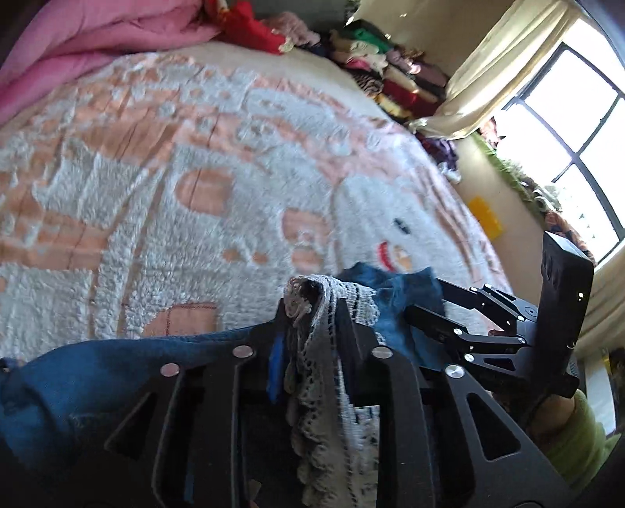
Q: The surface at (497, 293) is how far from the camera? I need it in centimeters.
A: About 19.0 cm.
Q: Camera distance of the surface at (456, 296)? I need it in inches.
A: That's 8.0 in.
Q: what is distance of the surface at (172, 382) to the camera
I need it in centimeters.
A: Close to 5.7 cm.
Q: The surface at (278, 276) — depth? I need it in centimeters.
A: That's 16.7 cm.
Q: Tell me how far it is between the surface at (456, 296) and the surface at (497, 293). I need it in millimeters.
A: About 50 mm, straight-line.
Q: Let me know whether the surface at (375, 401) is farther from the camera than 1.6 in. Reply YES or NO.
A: YES
